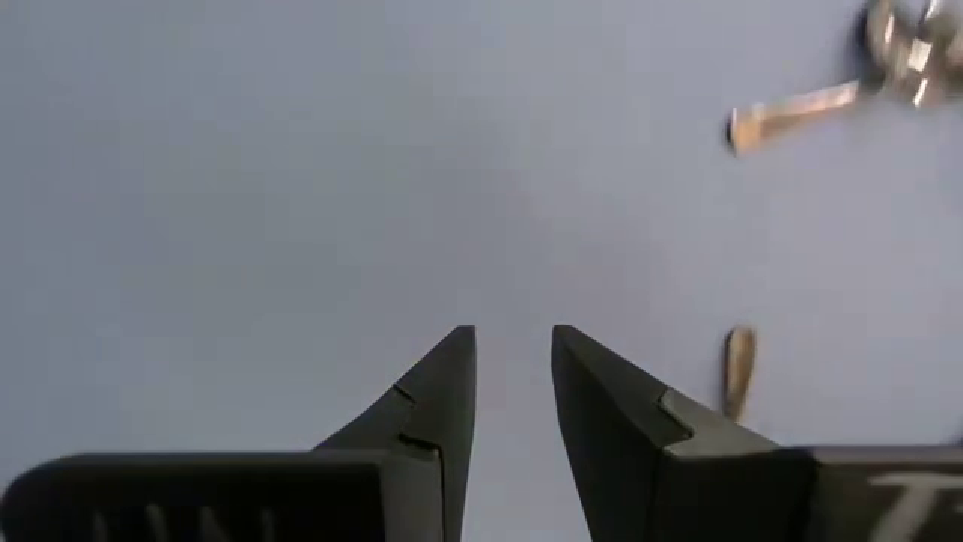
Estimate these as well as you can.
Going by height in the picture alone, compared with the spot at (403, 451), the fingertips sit higher.
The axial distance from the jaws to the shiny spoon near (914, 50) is 0.205 m.
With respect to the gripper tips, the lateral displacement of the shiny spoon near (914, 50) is 0.234 m to the right.
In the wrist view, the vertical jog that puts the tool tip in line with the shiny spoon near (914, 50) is 0.076 m up.
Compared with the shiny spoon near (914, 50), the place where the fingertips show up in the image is lower.
